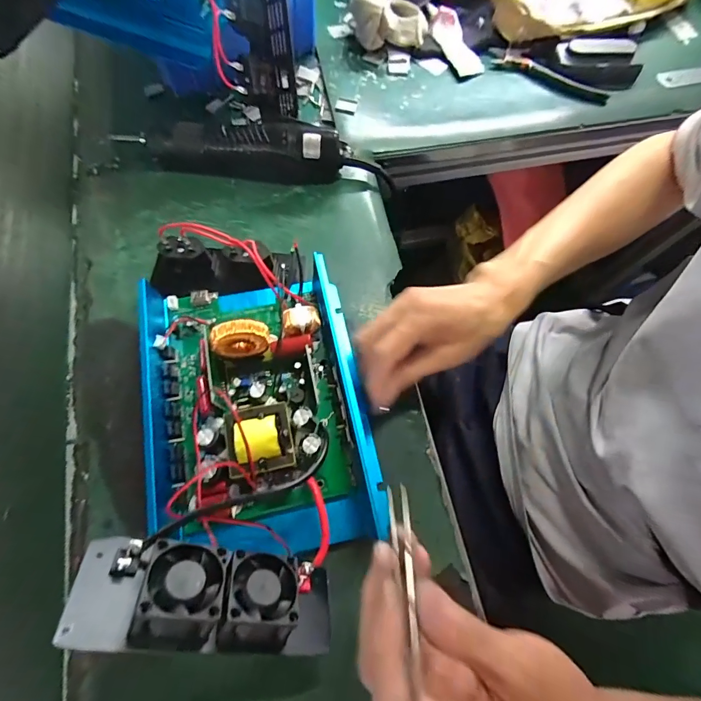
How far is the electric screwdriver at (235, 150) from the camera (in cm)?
38.6
